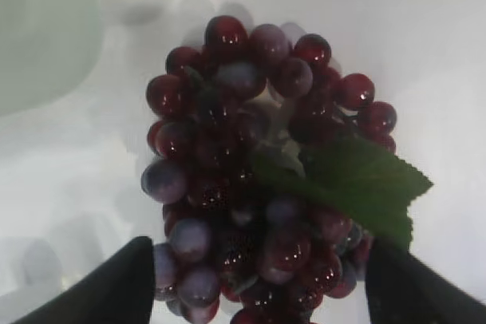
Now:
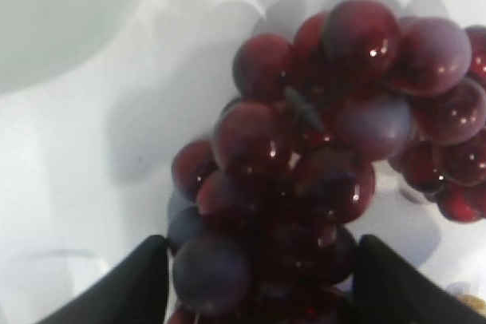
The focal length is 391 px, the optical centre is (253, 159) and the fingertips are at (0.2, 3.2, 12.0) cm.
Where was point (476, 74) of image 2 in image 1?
[309, 60]
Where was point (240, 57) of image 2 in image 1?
[169, 56]
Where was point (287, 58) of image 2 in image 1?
[195, 58]
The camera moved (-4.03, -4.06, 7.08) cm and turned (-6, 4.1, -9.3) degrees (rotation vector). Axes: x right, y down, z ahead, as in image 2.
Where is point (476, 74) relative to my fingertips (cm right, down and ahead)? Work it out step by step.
Match in image 1: (309, 60)
Lens distortion: small
Without the rotation = (309, 60) rotated by (6, -4.1, 9.3) degrees = (301, 25)
Disparity in x = 301 - 476 = -175 px
Pixels from centre = 301 - 253 = 48 px
Depth = (focal length × move right - pixels from centre × move ahead) / disparity = (391 × (-4.03) - 48 × 7.08) / (-175) = (-1575.73 - 339.84) / (-175) = -1915.57 / (-175) = 10.9 cm
Right of the camera = (x - centre x) × depth / focal length = (476 - 253) × 10.9 / 391 = 6.2 cm
Down from the camera = (y - centre y) × depth / focal length = (74 - 159) × 10.9 / 391 = -2.4 cm
From the fingertips = (right, down, depth) - fingertips = (6.2, -2.4, 10.9) - (0.2, 3.2, 12.0) = (6.0, -5.6, -1.1) cm
Between the fingers? no
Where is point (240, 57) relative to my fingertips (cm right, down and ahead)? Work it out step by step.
Match in image 1: (169, 56)
Lens distortion: small
Without the rotation = (169, 56) rotated by (6, -4.1, 9.3) degrees = (158, -7)
Disparity in x = 158 - 240 = -82 px
Pixels from centre = 158 - 253 = -95 px
Depth = (focal length × move right - pixels from centre × move ahead) / disparity = (391 × (-4.03) - (-95) × 7.08) / (-82) = (-1575.73 - (-672.6)) / (-82) = -903.13 / (-82) = 11.0 cm
Right of the camera = (x - centre x) × depth / focal length = (240 - 253) × 11.0 / 391 = -0.4 cm
Down from the camera = (y - centre y) × depth / focal length = (57 - 159) × 11.0 / 391 = -2.9 cm
From the fingertips = (right, down, depth) - fingertips = (-0.4, -2.9, 11.0) - (0.2, 3.2, 12.0) = (-0.6, -6.1, -1.0) cm
Between the fingers? no
